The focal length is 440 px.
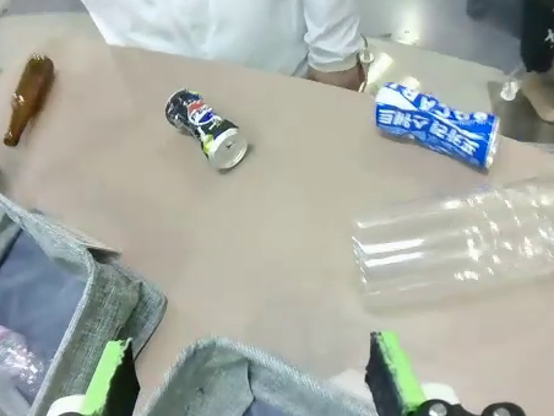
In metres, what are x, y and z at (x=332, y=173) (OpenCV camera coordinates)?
(0.058, -0.036, 0.460)

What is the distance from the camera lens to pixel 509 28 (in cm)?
162.5

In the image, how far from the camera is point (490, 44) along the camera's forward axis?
1605 mm

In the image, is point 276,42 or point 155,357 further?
point 276,42

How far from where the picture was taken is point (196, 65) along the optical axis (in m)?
0.61

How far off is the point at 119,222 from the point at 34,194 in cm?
17.9

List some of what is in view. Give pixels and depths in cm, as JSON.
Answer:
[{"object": "Can basket", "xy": [207, 387], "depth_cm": 35.1}]

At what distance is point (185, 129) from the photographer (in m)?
0.51

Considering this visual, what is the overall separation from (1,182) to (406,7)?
181.7cm

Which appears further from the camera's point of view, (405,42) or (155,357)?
(405,42)

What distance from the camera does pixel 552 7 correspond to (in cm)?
95.4

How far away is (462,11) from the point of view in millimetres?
1737

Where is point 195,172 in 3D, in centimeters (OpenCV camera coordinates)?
(-9.4, -4.2, 50.8)

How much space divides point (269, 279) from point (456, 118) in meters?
0.24

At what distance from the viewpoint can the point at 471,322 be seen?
350 millimetres

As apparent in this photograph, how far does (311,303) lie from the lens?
1.297 feet

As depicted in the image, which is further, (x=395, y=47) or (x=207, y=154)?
(x=395, y=47)

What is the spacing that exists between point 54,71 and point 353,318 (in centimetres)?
68.5
